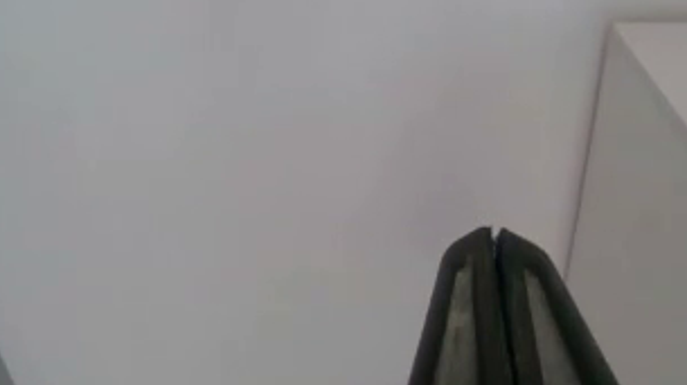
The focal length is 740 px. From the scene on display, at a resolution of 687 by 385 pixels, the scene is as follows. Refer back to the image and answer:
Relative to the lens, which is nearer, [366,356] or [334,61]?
[334,61]

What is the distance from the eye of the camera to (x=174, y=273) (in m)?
0.61

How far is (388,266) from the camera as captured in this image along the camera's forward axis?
1.994 feet

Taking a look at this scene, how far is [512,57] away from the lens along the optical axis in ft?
1.73

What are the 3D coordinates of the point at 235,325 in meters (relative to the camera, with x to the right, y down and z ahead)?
(-0.093, 0.116, 0.640)

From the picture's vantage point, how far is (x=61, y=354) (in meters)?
0.66

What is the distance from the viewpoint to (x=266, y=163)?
56.7 centimetres

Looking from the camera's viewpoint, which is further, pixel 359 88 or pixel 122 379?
pixel 122 379

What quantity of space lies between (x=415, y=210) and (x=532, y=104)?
122 millimetres

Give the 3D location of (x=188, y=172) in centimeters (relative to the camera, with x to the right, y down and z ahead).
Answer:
(-11.4, -1.3, 57.3)

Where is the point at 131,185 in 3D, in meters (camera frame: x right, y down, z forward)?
(-0.157, -0.003, 0.579)

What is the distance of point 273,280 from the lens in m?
0.62

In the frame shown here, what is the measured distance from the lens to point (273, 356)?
657mm

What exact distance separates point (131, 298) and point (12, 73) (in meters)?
0.19

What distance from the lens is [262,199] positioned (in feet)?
1.91

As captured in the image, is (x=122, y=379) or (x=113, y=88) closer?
(x=113, y=88)

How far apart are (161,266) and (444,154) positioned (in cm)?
24.6

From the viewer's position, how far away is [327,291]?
2.040 feet

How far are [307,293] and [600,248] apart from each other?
0.25m

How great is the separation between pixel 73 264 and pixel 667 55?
1.541 ft

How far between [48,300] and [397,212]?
11.72 inches
